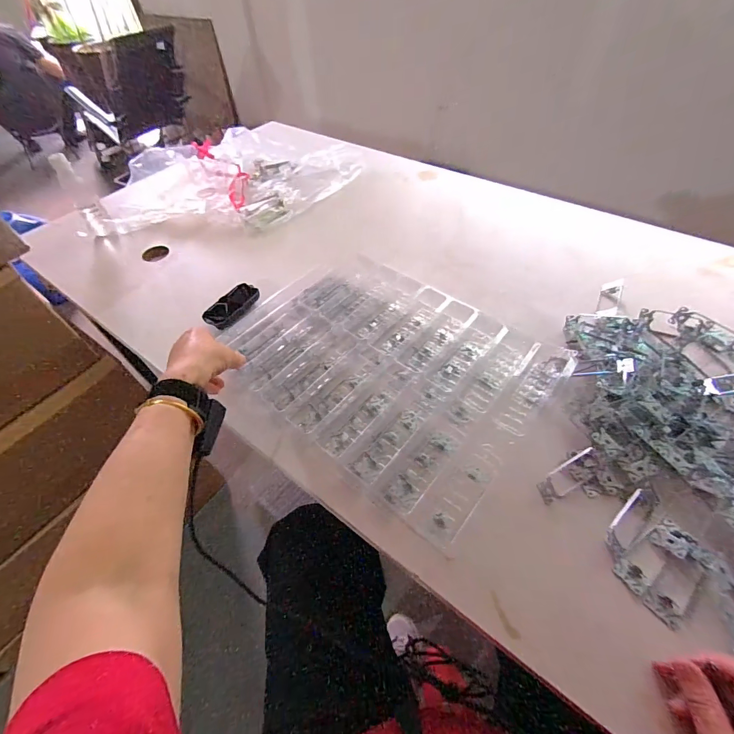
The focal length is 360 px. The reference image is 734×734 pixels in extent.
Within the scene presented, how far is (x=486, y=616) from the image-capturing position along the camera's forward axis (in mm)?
382

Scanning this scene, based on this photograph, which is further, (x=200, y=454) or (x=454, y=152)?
(x=454, y=152)

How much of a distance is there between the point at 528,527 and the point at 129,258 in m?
0.92

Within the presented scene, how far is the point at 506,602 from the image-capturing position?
38.8 cm

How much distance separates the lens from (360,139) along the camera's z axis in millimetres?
2103

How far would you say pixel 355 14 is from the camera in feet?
5.67

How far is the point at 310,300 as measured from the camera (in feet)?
2.10

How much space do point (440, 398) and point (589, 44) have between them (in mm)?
1588

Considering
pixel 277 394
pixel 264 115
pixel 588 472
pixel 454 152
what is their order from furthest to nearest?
pixel 264 115 → pixel 454 152 → pixel 277 394 → pixel 588 472

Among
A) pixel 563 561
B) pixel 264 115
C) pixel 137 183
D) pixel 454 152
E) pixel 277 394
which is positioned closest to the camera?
pixel 563 561

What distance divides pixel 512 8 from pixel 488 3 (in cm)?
10.8

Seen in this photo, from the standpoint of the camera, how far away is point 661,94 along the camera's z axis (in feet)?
3.98

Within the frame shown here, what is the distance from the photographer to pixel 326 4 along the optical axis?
173.9 cm

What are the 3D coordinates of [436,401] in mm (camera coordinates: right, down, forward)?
(99, 49, 507)

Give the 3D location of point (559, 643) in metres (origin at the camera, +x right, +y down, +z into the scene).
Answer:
(0.198, 0.285, 0.369)

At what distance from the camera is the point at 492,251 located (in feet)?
2.57

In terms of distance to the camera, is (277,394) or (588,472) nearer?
(588,472)

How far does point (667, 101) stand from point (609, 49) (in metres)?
0.27

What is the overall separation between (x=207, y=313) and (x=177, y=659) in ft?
1.70

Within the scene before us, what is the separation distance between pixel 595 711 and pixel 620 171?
5.868 feet

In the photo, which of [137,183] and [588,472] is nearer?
[588,472]

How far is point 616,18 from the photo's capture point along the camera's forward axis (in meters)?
1.19

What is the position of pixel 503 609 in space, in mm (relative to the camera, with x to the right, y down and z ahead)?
(146, 260, 384)
